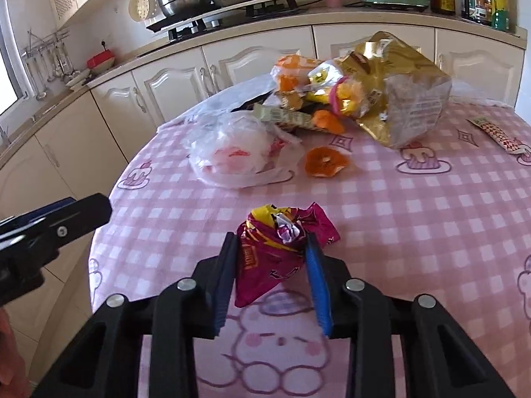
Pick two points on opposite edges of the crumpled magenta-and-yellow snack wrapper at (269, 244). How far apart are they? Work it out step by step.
Real size ≈ 3.8 cm
Edge pixels: (249, 214), (291, 275)
Size in pixels = √((291 − 249)² + (275 − 214)²) = 74 px
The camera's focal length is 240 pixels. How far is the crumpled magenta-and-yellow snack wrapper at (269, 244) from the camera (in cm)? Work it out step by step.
Depth = focal length × real size / size in pixels = 240 × 3.8 / 74 = 12.3 cm
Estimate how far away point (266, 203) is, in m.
0.187
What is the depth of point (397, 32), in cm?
57.0
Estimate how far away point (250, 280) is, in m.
0.110
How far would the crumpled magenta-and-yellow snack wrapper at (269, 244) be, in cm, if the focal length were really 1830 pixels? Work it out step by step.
Depth = focal length × real size / size in pixels = 1830 × 3.8 / 74 = 94.0 cm
